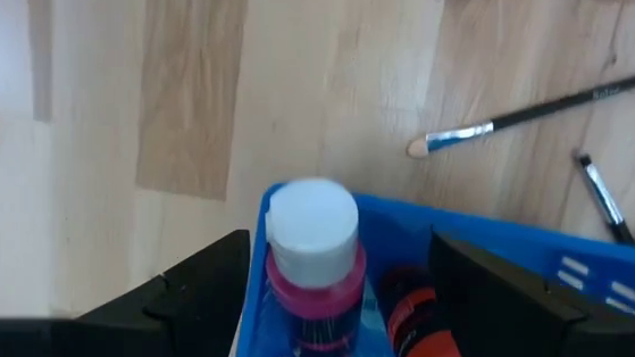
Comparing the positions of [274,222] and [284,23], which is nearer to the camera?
[274,222]

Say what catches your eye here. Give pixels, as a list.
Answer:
- rack (510, 247)

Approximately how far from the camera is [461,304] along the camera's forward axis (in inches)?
3.48

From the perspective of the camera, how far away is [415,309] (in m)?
0.144

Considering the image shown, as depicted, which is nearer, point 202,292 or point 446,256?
point 202,292

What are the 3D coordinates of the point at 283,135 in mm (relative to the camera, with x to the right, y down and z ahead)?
(-16, -20, 177)

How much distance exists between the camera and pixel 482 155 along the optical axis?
17.7 cm

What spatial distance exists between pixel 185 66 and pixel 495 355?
16.4 centimetres

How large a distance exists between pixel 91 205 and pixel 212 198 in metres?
0.064

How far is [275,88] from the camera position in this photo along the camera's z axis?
17.4 cm

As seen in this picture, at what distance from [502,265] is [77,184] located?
0.631ft

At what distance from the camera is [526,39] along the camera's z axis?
16.8 cm

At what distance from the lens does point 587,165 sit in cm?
17.6

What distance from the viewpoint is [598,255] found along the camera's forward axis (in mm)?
126

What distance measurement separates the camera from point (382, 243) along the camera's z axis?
0.609ft

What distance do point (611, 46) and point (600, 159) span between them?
0.167 feet

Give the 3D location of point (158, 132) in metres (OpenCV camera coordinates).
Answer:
(-0.078, -0.022, 0.178)

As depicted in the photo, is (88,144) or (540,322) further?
(88,144)
